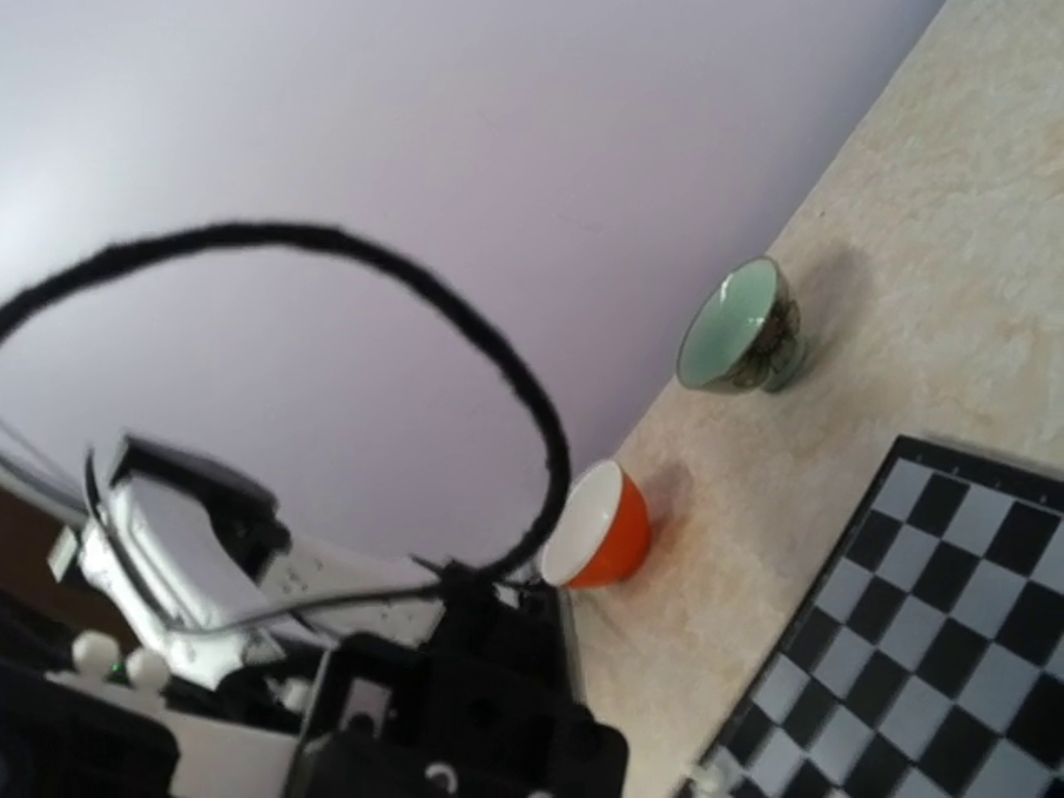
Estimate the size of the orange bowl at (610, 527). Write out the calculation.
Real span ≈ 9.9 cm
Opposite edges: (578, 587), (629, 478)
Apparent span = √((629 − 578)² + (587 − 478)²) = 120 px
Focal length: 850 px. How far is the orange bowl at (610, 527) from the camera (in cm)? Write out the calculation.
Distance = focal length × real span / apparent span = 850 × 9.9 / 120 = 70.1 cm
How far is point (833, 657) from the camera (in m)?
0.421
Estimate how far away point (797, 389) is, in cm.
63.0
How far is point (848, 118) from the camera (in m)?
0.811
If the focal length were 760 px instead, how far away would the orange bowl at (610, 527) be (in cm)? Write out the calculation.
Distance = focal length × real span / apparent span = 760 × 9.9 / 120 = 62.7 cm
